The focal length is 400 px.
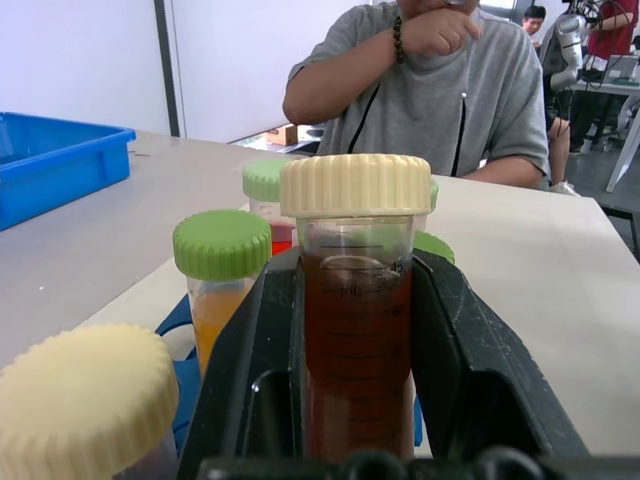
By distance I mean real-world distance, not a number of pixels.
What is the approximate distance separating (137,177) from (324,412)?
52.9 cm

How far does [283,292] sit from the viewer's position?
74mm

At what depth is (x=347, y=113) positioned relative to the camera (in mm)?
814

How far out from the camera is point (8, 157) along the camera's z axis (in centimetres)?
56.1

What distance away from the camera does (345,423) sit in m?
0.087

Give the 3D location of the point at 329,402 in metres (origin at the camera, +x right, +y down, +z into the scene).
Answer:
(0.002, 0.036, 0.087)

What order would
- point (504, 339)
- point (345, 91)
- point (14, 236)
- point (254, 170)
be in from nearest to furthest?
point (504, 339) < point (254, 170) < point (14, 236) < point (345, 91)

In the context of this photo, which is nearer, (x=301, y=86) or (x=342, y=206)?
(x=342, y=206)

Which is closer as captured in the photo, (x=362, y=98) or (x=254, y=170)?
(x=254, y=170)

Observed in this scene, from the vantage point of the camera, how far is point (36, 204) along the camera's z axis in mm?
409

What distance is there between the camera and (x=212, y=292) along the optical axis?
14.6 centimetres

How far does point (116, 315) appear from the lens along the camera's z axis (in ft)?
0.903

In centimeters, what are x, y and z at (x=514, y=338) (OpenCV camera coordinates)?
(3.2, 1.6, 6.4)

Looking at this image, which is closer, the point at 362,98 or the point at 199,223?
the point at 199,223

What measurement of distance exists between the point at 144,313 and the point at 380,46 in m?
0.592

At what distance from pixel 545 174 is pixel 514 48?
23.7 cm

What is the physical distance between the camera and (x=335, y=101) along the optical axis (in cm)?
73.1

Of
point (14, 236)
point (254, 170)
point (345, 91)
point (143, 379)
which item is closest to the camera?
point (143, 379)

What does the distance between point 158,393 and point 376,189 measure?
6.6cm

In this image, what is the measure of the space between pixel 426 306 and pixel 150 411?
6.4cm

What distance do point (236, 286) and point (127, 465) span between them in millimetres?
70

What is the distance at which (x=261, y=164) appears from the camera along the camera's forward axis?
8.40 inches

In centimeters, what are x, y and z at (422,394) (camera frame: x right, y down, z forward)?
(2.0, 3.0, 7.7)
